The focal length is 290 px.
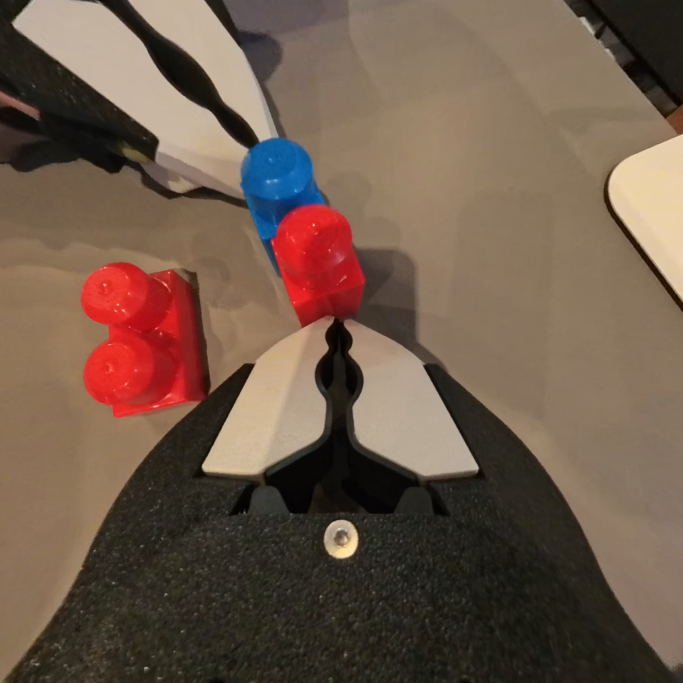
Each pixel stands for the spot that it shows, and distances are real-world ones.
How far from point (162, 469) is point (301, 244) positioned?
2.89 inches

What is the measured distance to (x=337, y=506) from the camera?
0.132 metres

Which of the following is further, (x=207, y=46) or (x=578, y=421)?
(x=578, y=421)

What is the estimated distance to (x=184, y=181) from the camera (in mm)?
144

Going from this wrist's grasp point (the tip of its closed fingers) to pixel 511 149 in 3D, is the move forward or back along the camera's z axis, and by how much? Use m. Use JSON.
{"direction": "forward", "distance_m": 0.033}

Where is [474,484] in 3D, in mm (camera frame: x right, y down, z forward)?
(28, 30, 61)

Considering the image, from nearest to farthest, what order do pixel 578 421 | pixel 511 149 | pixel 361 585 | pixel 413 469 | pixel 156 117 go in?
pixel 361 585, pixel 413 469, pixel 156 117, pixel 578 421, pixel 511 149

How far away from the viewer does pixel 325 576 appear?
0.145 feet

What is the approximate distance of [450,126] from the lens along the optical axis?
0.587 ft

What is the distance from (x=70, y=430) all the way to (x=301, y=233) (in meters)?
0.146

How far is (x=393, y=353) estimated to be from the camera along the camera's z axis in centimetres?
10.0

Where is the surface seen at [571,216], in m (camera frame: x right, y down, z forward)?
(0.133, -0.072, 0.166)

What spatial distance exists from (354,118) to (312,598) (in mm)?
225

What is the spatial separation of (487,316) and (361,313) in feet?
0.220

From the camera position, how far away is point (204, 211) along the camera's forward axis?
16.4 cm

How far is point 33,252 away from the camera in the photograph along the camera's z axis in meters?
0.157

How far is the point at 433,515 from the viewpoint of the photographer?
5.2cm

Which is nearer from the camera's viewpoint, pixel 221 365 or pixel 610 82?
pixel 221 365

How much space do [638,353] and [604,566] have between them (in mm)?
103

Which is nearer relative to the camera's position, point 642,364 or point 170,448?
point 170,448

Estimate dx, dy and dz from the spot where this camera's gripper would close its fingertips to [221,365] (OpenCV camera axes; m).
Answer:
(-0.060, 0.022, 0.002)

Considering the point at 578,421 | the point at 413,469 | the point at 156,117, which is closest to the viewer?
the point at 413,469

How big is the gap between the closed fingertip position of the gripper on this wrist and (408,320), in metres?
0.037

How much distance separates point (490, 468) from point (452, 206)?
152 millimetres

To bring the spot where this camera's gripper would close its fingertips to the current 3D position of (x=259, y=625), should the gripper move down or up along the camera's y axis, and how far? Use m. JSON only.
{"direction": "down", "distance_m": 0.049}

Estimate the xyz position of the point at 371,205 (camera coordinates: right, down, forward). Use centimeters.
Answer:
(1.7, -7.9, 16.6)

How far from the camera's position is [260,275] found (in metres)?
0.156
